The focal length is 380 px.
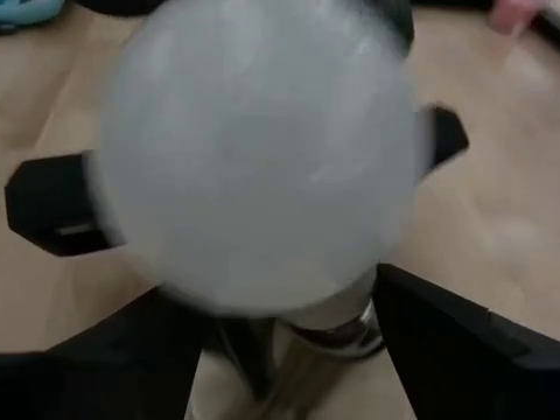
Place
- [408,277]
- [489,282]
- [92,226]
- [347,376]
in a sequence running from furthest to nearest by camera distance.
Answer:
[489,282] > [347,376] > [92,226] > [408,277]

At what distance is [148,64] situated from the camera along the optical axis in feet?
0.206

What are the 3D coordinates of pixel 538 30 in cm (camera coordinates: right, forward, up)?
(30.7, 47.4, 21.4)

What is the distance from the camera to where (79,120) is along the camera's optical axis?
0.273 meters

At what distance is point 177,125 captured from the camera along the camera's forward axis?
0.062 metres

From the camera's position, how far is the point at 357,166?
2.65 inches

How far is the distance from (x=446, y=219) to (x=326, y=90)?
217 millimetres

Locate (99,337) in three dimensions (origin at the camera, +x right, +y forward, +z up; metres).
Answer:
(-0.030, 0.061, -0.021)

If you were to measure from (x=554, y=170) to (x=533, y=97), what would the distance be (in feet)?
0.357

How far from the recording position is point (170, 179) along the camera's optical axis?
2.51 inches

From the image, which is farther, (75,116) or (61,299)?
(75,116)

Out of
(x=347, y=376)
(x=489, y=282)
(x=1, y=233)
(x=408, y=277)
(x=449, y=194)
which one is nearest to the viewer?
(x=408, y=277)

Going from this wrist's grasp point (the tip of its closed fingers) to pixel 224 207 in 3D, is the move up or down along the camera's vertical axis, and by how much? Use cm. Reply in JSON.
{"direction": "up", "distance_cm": 2.0}

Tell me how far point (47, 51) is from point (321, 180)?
0.368 metres

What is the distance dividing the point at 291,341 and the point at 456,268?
0.112 meters

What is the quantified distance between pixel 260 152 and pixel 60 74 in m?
0.323

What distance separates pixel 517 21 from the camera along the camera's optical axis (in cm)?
45.5

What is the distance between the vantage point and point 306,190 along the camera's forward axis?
6.6 centimetres

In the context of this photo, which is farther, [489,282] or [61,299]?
[489,282]

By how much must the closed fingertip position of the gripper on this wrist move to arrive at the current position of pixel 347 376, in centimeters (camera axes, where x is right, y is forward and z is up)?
(2.9, 7.1, -5.9)

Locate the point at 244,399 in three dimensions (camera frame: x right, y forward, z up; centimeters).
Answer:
(-1.6, 16.7, -8.4)

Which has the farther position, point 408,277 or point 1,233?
point 1,233

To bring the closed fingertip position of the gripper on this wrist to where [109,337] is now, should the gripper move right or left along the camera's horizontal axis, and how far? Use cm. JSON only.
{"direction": "left", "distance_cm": 3.1}

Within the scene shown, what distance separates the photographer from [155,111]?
0.205 feet

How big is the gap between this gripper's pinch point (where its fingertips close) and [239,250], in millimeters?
44

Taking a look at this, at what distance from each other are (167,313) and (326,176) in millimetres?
40

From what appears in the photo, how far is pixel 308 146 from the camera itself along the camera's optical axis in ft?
0.213
